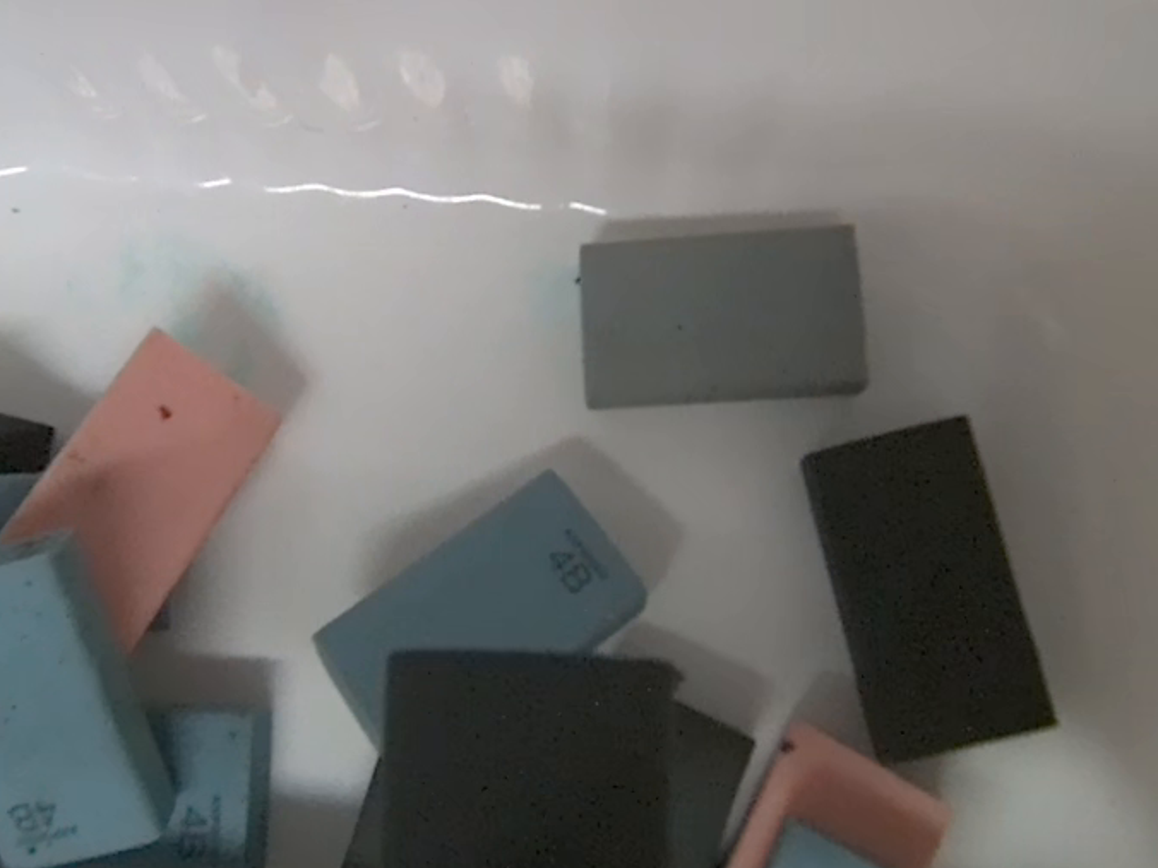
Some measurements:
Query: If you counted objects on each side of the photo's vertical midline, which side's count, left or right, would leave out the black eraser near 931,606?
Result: Left.
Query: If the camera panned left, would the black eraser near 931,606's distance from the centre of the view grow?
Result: Yes.
